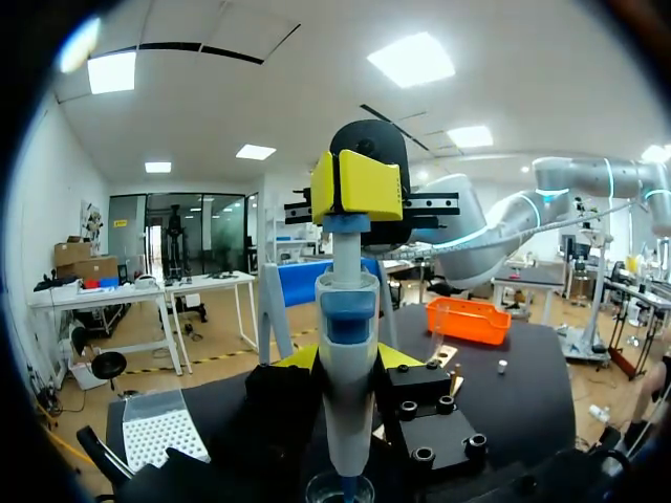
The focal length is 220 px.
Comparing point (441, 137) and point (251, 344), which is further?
point (441, 137)

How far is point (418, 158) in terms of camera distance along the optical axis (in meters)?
3.810

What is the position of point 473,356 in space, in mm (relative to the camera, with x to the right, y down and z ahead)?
(348, 260, 502)

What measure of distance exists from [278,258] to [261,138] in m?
2.545

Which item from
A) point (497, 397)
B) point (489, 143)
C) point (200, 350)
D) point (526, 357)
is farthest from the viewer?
point (489, 143)

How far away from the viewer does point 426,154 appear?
11.675ft

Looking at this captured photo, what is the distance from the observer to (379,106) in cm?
211.6

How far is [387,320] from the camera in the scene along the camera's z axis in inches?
20.54

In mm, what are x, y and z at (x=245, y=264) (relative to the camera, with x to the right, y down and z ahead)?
(-2775, 58, 5713)

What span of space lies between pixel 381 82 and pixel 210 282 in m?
2.405

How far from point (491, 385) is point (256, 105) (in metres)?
2.950

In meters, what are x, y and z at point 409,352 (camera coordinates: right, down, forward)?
(0.174, 0.251, 0.567)

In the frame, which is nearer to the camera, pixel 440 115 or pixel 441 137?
pixel 440 115

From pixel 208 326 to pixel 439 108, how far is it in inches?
152.11

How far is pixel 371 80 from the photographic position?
1.621 m

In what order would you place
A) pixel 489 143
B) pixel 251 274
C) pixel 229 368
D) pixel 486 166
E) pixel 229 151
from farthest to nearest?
1. pixel 251 274
2. pixel 486 166
3. pixel 229 151
4. pixel 489 143
5. pixel 229 368

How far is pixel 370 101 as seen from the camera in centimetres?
201.6

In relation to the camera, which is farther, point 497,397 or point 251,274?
point 251,274

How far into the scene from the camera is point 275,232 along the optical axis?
177.41 inches

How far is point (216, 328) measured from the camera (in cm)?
230.4

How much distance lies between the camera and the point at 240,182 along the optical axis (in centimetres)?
518.4

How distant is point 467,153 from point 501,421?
4.121 m

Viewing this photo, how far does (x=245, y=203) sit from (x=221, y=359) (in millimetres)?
4897
